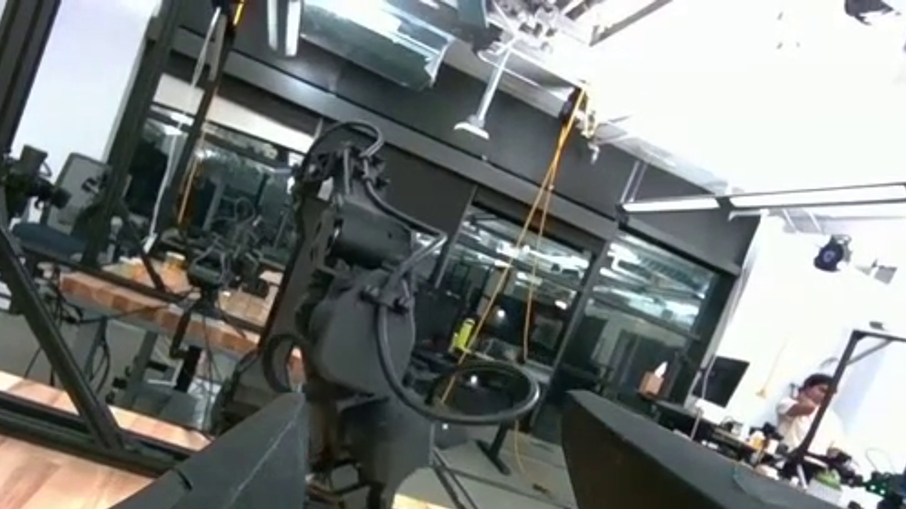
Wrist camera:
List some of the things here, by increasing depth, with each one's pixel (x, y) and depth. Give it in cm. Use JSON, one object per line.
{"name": "wooden workbench", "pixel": [95, 293], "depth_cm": 167.9}
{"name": "black security camera", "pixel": [828, 259], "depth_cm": 426.7}
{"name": "computer monitor", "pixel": [717, 384], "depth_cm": 440.9}
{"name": "computer monitor", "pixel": [506, 320], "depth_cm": 461.2}

